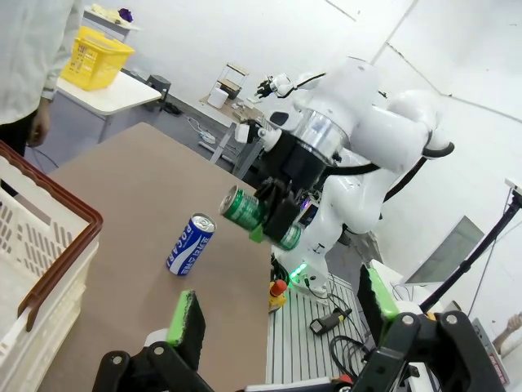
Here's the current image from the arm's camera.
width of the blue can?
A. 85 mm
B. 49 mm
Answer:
B
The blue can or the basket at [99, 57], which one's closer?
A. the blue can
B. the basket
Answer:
A
